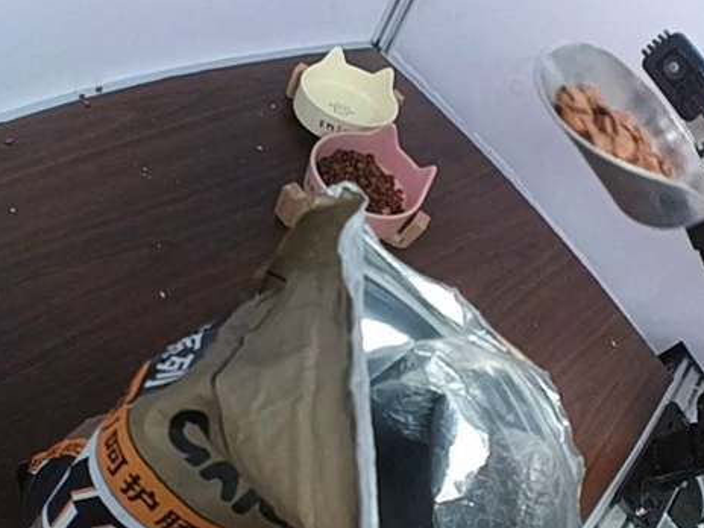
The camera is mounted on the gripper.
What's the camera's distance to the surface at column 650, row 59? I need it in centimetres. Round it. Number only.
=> 26
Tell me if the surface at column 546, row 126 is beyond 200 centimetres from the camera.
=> Nope.
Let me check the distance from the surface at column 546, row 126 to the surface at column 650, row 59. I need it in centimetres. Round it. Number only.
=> 48
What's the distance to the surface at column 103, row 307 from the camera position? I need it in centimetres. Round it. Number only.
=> 40
